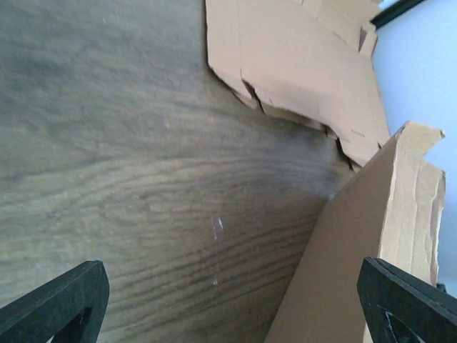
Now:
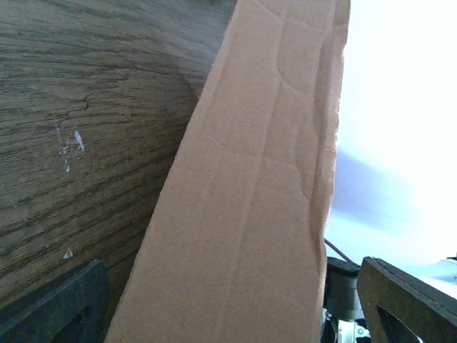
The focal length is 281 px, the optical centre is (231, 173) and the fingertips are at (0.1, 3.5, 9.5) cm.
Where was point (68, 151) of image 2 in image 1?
[215, 228]
